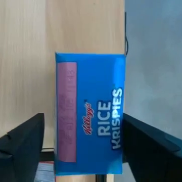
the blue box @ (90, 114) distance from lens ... 3.3 inches
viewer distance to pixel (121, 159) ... 3.6 inches
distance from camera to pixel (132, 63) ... 53.3 inches
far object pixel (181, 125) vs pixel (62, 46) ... Pixel (181, 125)
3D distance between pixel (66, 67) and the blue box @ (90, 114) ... 1.1 inches
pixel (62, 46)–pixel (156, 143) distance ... 6.8 inches
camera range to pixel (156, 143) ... 2.7 inches
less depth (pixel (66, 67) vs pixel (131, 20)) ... Pixel (66, 67)
